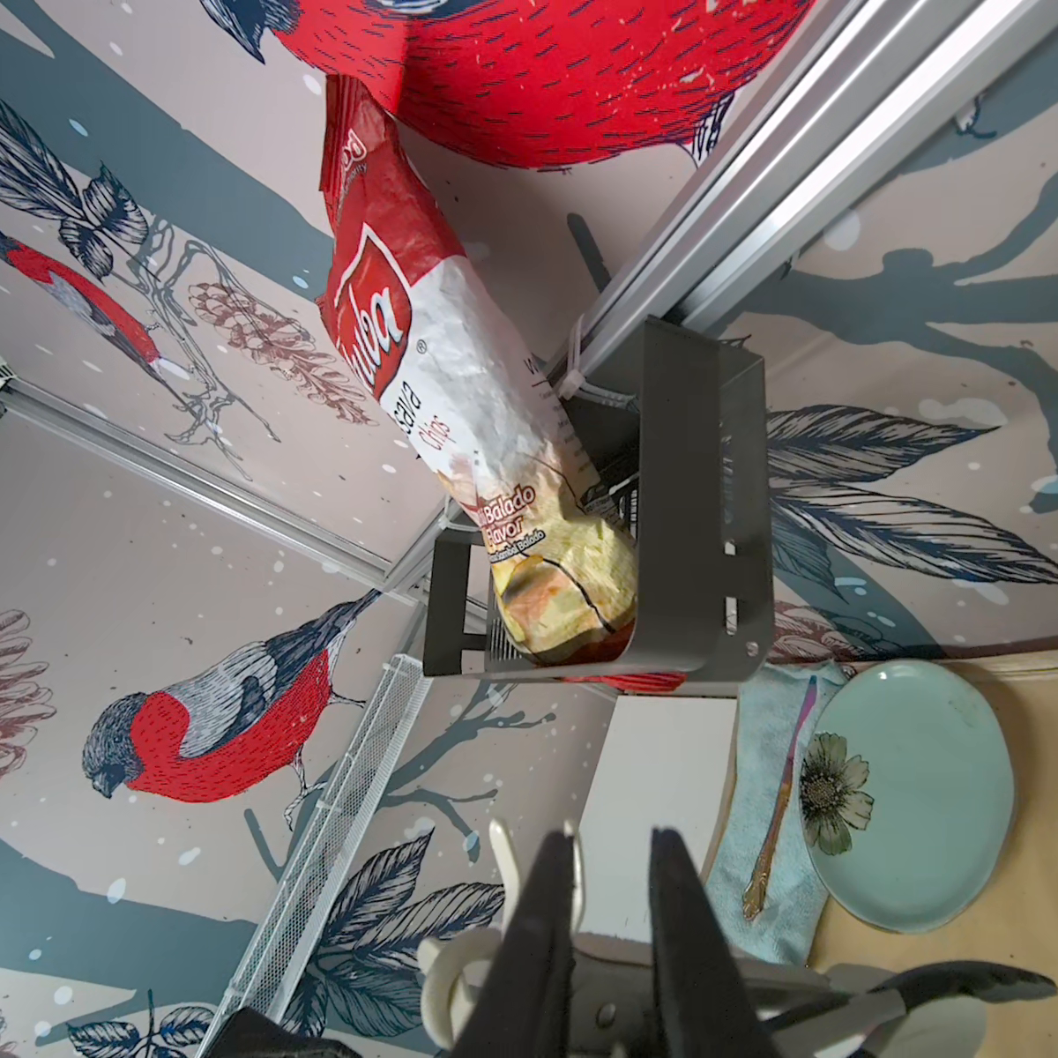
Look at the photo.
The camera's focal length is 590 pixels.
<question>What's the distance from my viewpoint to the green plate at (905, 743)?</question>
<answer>Looks like 50.2 centimeters.</answer>
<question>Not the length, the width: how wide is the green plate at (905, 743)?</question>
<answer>The green plate at (905, 743): about 18.8 centimeters.</answer>
